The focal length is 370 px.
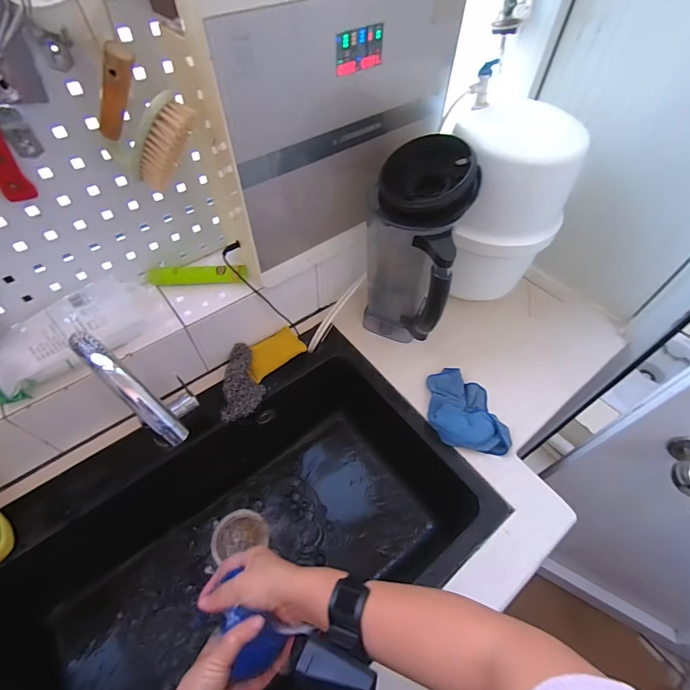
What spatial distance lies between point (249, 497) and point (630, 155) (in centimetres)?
95.4

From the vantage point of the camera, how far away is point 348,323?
0.77m

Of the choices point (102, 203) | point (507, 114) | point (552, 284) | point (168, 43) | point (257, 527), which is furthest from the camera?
point (552, 284)

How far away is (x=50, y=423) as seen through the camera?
0.56m

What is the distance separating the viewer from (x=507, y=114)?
605 mm

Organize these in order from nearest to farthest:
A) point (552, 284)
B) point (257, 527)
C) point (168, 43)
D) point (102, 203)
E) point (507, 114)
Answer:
point (168, 43) → point (102, 203) → point (507, 114) → point (257, 527) → point (552, 284)

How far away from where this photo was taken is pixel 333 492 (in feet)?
2.50

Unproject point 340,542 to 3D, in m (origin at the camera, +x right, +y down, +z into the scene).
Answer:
(-0.009, 0.380, 0.715)

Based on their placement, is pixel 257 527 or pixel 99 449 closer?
pixel 99 449

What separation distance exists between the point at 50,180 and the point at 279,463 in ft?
2.02

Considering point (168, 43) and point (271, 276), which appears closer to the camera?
point (168, 43)

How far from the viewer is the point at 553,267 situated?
82.8 cm

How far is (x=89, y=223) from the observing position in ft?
1.78

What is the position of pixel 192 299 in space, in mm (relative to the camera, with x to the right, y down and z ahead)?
(-301, -89, 735)

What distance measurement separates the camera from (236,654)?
373 millimetres

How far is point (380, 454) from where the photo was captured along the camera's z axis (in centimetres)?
79.4

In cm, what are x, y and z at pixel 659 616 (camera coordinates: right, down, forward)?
(97.9, 84.7, 115.9)

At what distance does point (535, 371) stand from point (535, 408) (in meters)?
0.09

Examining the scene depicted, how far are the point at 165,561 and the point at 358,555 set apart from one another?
0.36m

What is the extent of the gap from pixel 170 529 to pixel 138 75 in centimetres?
74.7

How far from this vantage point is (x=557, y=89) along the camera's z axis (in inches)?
26.25

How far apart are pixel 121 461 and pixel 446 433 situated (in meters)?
0.54

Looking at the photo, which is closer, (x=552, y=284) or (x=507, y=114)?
(x=507, y=114)
